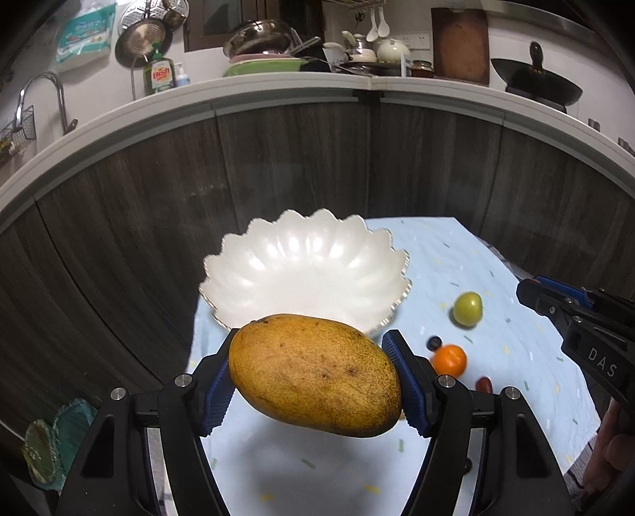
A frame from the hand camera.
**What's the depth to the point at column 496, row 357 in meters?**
0.245

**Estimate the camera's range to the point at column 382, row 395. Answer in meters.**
0.078

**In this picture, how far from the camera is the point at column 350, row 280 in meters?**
0.378

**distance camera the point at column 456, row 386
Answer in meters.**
0.066

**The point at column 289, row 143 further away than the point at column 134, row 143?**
Yep

